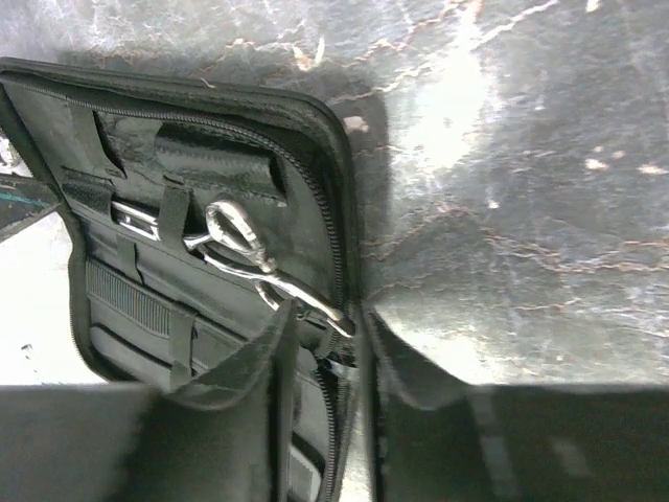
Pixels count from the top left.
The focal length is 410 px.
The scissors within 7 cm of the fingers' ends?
Yes.
